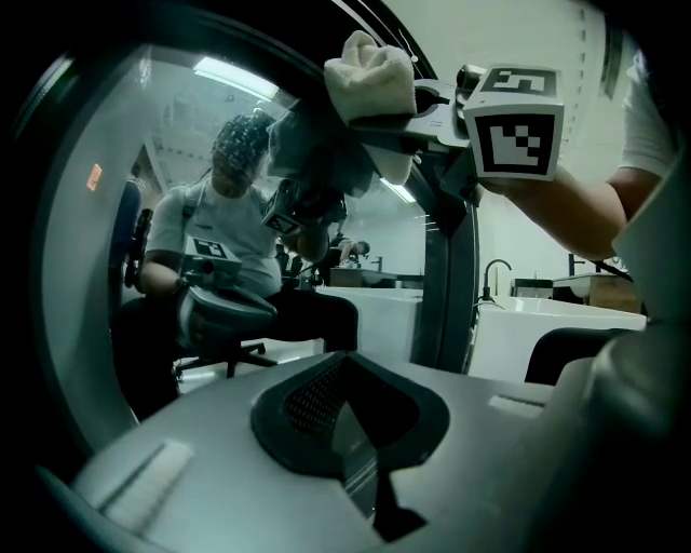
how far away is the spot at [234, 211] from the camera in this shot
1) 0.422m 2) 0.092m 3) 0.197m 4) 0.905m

1

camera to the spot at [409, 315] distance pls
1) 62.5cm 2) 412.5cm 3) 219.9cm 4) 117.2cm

1

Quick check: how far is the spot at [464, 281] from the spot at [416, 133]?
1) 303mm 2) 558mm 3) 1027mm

2

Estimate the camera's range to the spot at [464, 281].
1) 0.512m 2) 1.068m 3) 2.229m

1

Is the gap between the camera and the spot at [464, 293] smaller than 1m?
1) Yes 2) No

1

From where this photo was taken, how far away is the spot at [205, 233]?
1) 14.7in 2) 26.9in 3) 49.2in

1

